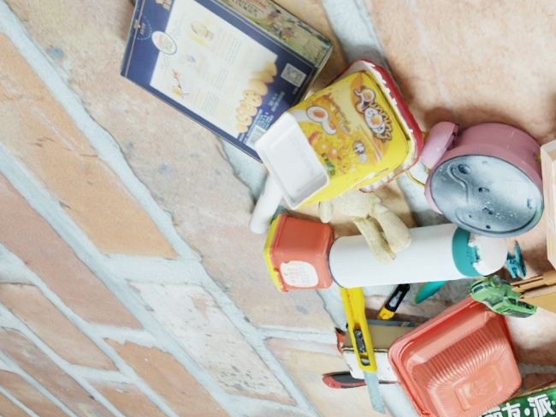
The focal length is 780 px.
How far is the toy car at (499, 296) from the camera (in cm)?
95.2
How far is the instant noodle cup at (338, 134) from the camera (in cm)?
75.7
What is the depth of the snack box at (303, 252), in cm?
101.3
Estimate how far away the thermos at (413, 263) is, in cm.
93.2
